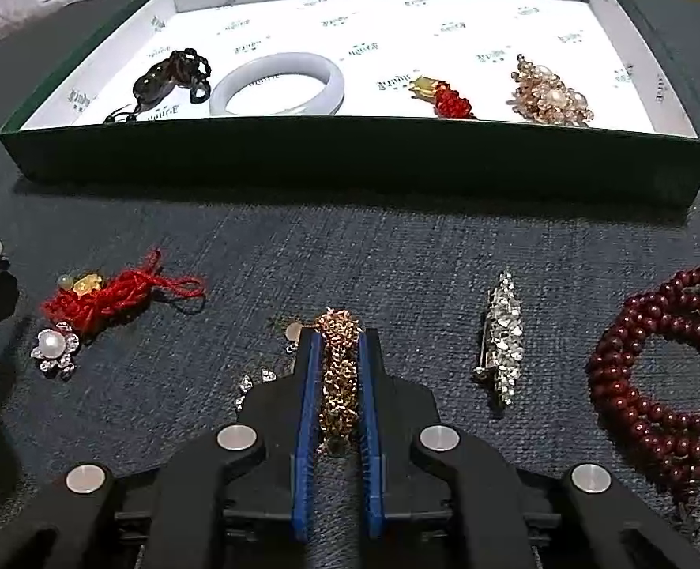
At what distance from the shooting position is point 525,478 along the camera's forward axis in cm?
7.6

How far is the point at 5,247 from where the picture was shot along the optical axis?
0.196 metres

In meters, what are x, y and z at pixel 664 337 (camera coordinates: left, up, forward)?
(-0.102, -0.020, 0.134)

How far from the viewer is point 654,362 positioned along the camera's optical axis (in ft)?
0.428

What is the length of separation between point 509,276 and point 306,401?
8.3 cm

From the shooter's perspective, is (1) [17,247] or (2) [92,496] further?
(1) [17,247]

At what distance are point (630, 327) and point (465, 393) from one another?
0.054 meters

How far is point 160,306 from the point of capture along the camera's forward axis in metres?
0.166

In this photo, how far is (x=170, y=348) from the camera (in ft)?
0.512

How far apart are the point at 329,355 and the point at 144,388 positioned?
6.5 centimetres

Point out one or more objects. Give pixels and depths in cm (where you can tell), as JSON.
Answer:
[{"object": "gold chain bracelet", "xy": [337, 374]}, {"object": "dark fabric worktop", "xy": [498, 258], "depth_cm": 16.2}]

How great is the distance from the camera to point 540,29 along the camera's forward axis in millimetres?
250

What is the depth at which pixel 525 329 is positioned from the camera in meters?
0.146

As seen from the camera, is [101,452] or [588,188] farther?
[588,188]

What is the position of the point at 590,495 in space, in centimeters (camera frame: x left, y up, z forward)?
(-3.8, -3.4, 6.5)

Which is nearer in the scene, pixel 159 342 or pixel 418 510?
pixel 418 510

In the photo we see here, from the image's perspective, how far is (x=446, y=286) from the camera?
0.159 meters
